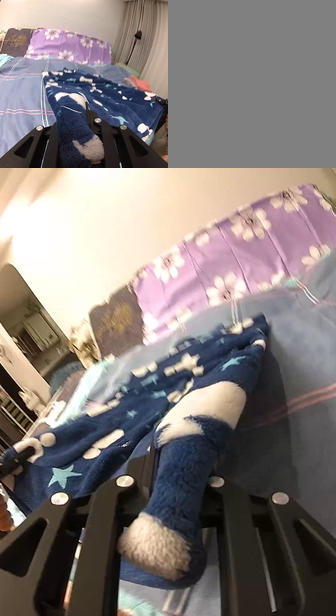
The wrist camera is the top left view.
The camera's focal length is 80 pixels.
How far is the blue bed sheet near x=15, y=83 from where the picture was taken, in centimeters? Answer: 34.2 cm from the camera.
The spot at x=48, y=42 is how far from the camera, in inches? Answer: Depth: 40.1 in.
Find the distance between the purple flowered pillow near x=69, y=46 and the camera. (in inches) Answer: Looks like 45.6 in.
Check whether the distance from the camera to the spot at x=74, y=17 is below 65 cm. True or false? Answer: False.
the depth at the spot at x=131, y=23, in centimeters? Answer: That's 116.3 cm.
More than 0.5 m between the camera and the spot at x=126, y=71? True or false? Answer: True.
